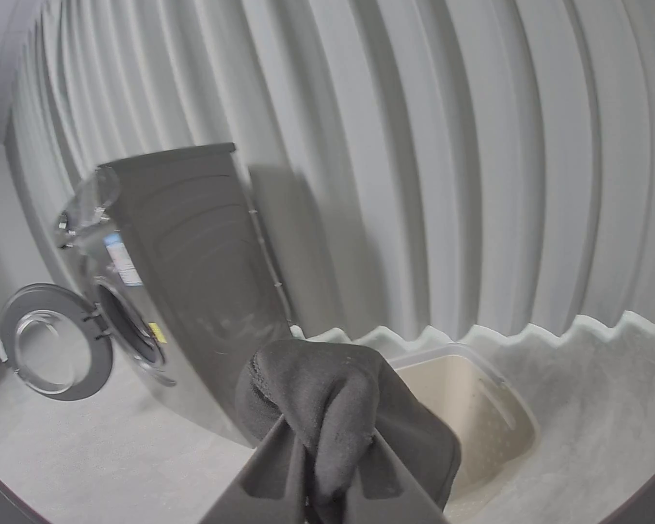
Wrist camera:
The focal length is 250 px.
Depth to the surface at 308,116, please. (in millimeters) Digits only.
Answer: 710
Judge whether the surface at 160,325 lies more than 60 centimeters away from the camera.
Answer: No
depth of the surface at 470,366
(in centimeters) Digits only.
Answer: 42.0
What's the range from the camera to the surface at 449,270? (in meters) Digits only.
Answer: 0.791
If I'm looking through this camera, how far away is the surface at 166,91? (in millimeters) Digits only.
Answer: 828
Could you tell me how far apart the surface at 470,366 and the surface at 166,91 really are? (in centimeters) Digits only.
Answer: 138.8
